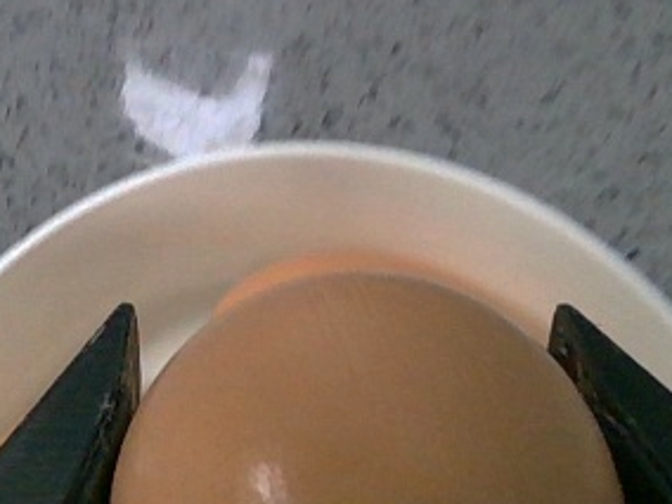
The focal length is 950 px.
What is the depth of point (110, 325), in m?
0.094
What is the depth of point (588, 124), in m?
0.186
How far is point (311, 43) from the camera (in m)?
0.196
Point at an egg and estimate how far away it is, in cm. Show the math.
Position in the image: (367, 488)
Opposite edges: (117, 473), (614, 473)
Size in the image = 614 - 117 = 497 px
Actual size ~ 3.9 cm
Depth = focal length * actual size / size in the image = 950 * 3.9 / 497 = 7.5 cm
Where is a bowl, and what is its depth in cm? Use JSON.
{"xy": [162, 240], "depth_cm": 13.4}
